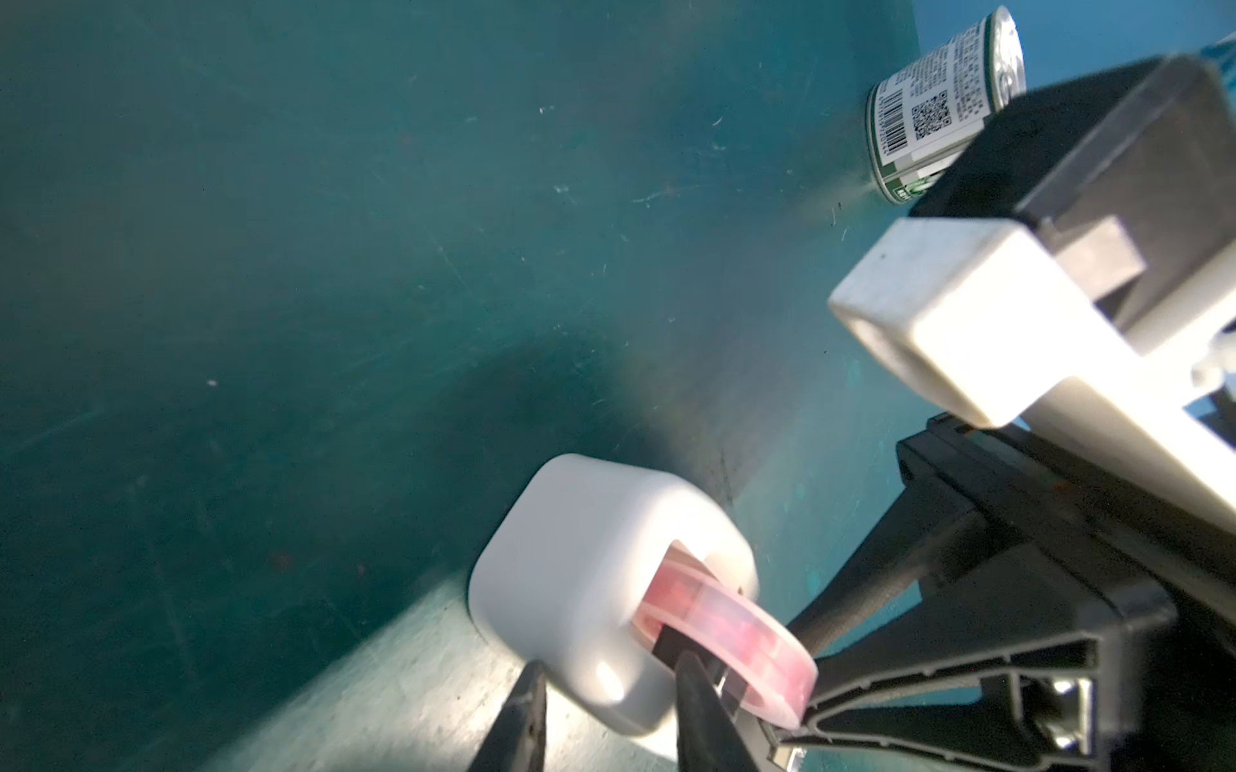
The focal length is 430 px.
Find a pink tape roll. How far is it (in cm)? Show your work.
Pixel: (729, 635)
Opposite edges: (646, 588), (810, 696)
Span in the image = √((810 − 646)² + (696 − 588)²) = 196 px
Physical span ≈ 4.7 cm
Distance = focal length × physical span ÷ span in the image = 430 × 4.7 ÷ 196 = 10.3 cm
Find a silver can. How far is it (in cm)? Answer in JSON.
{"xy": [944, 113], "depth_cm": 23.3}
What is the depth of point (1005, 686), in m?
0.116
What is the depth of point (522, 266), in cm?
12.3
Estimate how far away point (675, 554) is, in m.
0.105
